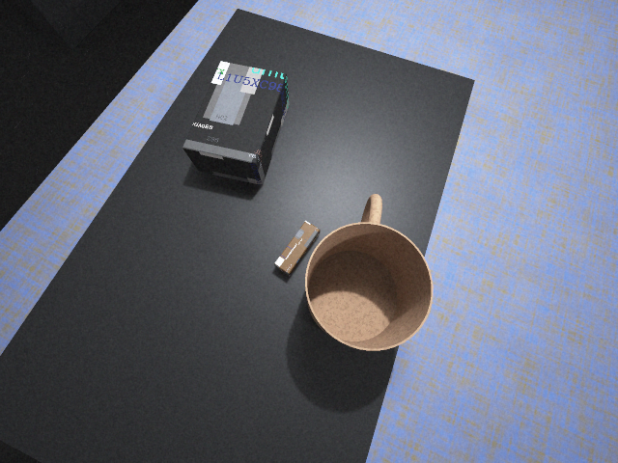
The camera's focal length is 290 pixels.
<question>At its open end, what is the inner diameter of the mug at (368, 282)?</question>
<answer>9 cm</answer>
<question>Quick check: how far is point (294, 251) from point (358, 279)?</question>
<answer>7 cm</answer>
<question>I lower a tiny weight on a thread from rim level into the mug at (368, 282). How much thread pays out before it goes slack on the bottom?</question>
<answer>8 cm</answer>
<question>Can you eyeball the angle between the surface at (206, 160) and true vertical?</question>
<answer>0°</answer>
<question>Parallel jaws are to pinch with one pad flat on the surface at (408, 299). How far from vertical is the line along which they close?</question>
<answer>89°</answer>
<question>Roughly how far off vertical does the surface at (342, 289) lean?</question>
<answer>90°</answer>
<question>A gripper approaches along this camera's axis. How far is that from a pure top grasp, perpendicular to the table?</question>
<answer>18°</answer>
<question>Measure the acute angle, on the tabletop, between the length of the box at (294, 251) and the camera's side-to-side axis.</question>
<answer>56°</answer>
